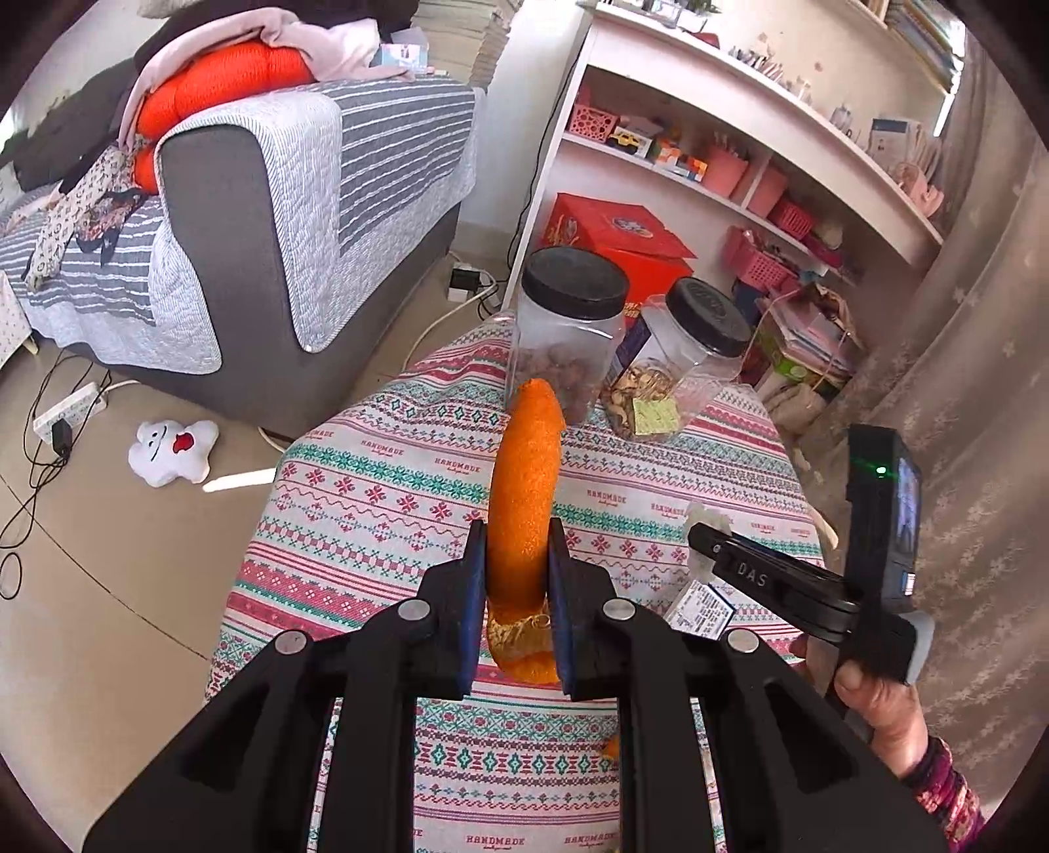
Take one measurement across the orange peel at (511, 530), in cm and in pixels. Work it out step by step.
Real size ≈ 1.7 cm
Edges: (486, 530), (548, 532)
Size in the image = √((548 − 486)² + (532 − 530)²) = 62 px
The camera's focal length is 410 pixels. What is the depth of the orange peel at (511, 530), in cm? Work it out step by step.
Depth = focal length × real size / size in the image = 410 × 1.7 / 62 = 11.2 cm
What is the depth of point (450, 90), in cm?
51.8
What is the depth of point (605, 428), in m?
0.431
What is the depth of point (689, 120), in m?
0.730
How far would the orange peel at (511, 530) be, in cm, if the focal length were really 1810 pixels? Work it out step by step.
Depth = focal length × real size / size in the image = 1810 × 1.7 / 62 = 49.6 cm
